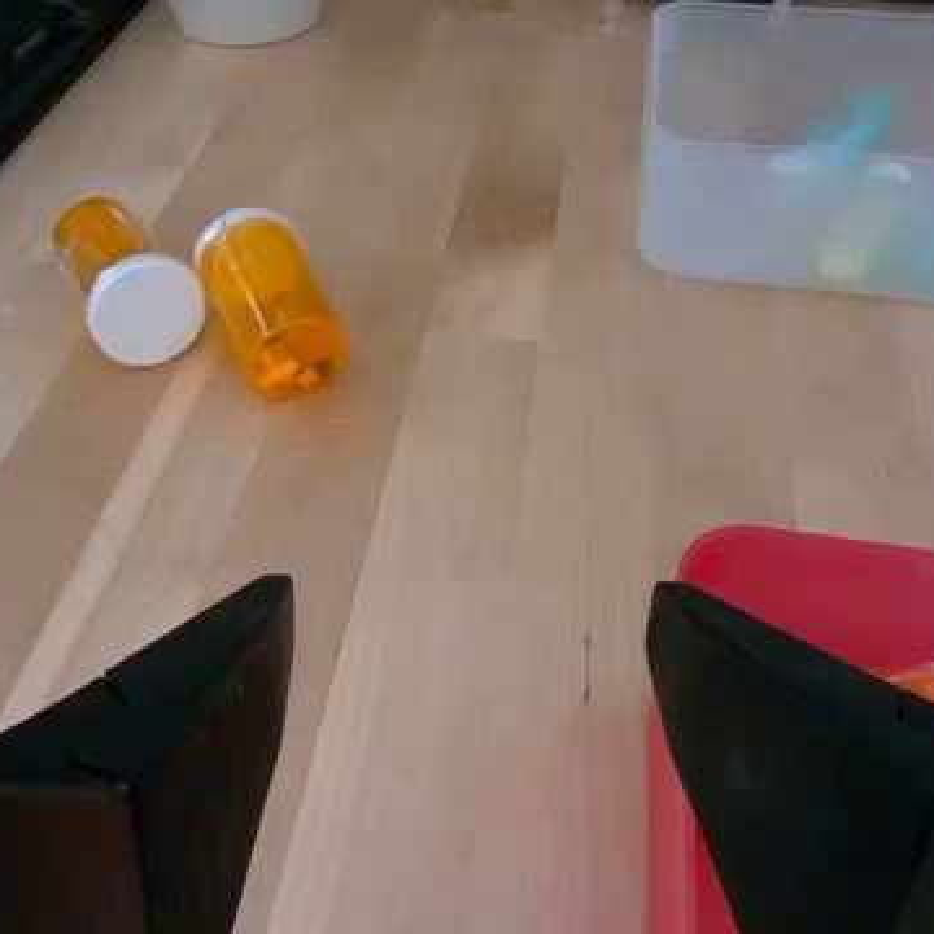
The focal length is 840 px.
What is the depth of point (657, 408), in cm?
32.2
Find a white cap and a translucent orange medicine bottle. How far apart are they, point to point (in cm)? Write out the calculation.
White cap: pixel (146, 289), depth ≈ 31.6 cm
Translucent orange medicine bottle: pixel (284, 333), depth ≈ 31.2 cm
Offset in the image plane ≈ 5.5 cm
Depth offset = 31.6 - 31.2 = 0.4 cm
Straight-line distance = sqrt(offset in the image plane^2 + depth offset^2) = sqrt(5.5^2 + 0.4^2) = 5.5 cm
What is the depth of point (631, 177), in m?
0.42
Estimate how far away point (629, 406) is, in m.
0.32
